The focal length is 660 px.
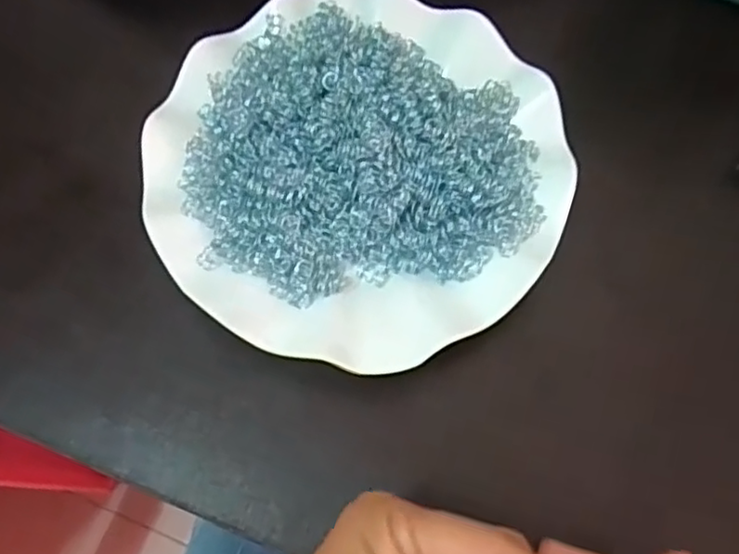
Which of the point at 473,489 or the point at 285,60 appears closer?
the point at 473,489

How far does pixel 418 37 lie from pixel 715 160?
15.8 centimetres

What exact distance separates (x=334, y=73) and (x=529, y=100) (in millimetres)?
90

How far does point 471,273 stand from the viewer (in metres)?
0.283

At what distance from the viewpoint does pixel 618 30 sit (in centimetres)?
39.0

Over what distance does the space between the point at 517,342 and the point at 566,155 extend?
0.086 metres

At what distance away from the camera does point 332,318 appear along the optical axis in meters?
0.274

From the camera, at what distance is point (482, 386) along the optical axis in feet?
0.949

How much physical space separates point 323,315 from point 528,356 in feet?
0.306

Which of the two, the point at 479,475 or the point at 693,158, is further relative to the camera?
the point at 693,158

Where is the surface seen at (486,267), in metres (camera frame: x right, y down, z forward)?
(0.050, -0.004, 0.281)

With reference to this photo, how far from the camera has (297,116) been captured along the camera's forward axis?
297mm

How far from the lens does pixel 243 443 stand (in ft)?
0.914

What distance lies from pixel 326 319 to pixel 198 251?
63 millimetres

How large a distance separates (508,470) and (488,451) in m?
0.011

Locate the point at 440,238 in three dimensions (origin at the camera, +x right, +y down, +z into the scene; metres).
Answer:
(0.030, -0.017, 0.285)

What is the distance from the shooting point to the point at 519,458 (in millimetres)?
283

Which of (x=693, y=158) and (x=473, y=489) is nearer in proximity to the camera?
(x=473, y=489)

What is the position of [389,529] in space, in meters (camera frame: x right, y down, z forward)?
(0.006, 0.075, 0.192)

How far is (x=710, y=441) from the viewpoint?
0.931 ft

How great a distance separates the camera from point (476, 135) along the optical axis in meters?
0.295
